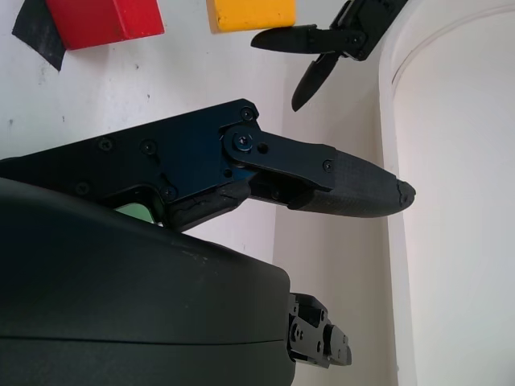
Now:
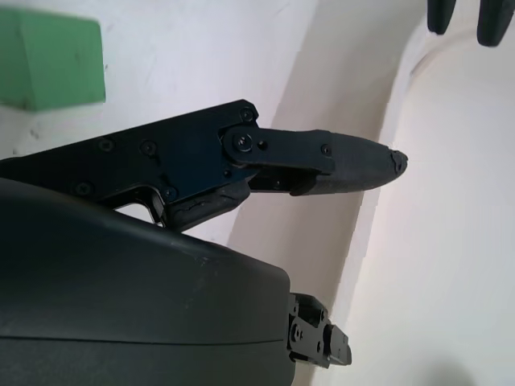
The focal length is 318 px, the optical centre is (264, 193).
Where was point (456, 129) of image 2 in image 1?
[453, 129]
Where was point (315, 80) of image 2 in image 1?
[304, 122]
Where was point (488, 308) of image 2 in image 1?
out of view
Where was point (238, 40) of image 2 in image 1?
hidden
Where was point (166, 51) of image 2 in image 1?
hidden
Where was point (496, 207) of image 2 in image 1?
out of view
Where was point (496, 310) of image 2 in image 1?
out of view
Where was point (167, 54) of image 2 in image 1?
hidden
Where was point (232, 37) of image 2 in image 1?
hidden
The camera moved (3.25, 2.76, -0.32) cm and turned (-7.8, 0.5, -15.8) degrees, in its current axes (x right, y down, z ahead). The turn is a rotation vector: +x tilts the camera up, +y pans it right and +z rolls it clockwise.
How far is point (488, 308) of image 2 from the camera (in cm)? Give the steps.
Match in image 1: out of view, so can't triangulate
Estimated depth ≈ 69.1 cm
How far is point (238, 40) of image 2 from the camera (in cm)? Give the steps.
Match in image 1: hidden, so can't triangulate
Estimated depth ≈ 46.6 cm
